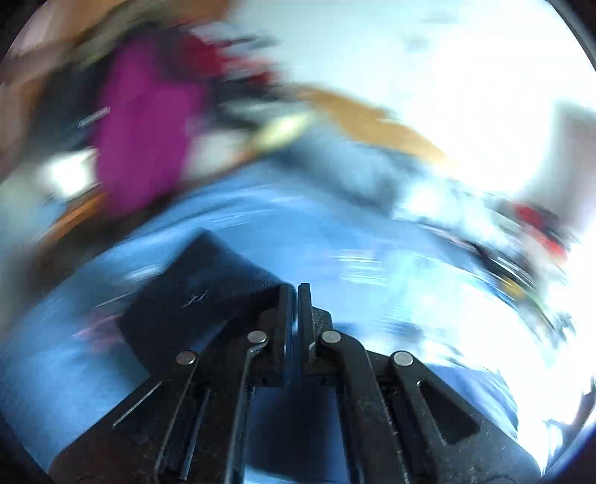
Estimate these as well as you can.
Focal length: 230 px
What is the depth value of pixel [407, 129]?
140.8 centimetres.

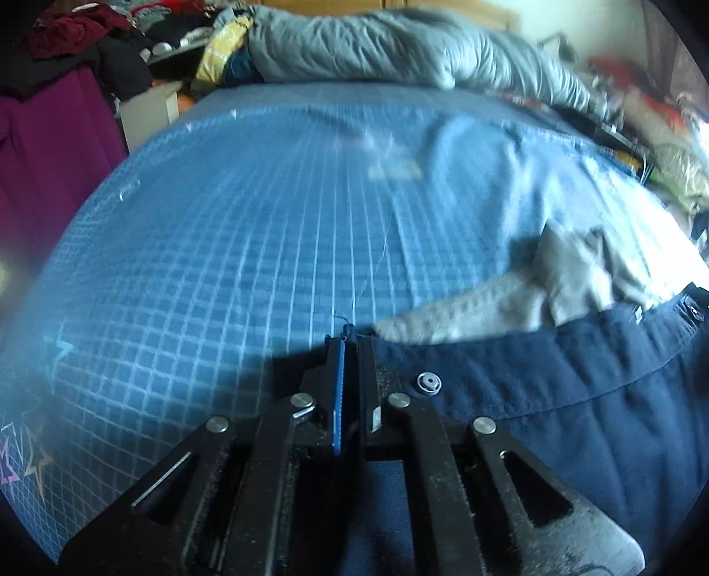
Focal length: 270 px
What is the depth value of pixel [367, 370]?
9.8 centimetres.

